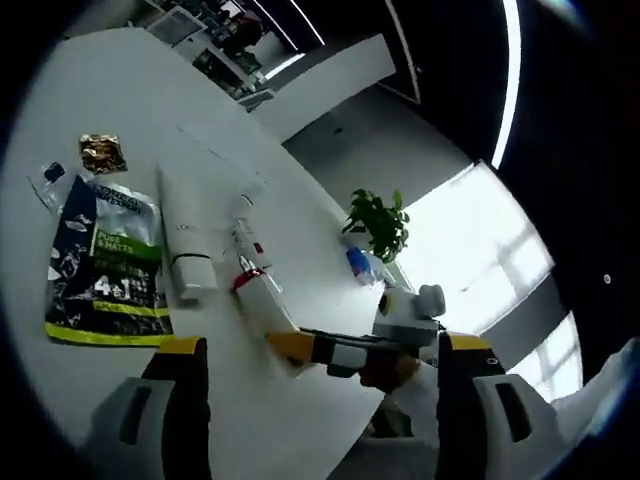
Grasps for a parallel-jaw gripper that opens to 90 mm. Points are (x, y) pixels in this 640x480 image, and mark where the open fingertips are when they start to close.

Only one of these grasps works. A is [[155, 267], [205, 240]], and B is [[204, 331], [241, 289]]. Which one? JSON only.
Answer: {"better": "A", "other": "misses"}

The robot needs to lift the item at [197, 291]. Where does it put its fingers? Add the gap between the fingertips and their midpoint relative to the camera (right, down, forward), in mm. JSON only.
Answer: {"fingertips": [[146, 237], [214, 254]], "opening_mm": 90, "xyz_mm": [-148, 8, 187]}

